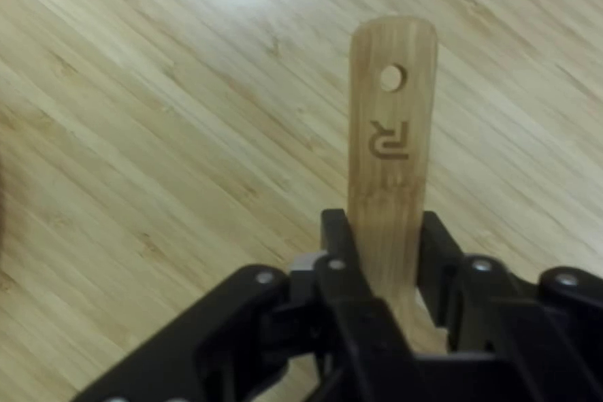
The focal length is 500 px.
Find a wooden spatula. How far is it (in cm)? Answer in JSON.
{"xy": [392, 54], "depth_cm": 14.1}
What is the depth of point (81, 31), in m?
0.22
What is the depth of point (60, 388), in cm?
23.1
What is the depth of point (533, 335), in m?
0.09
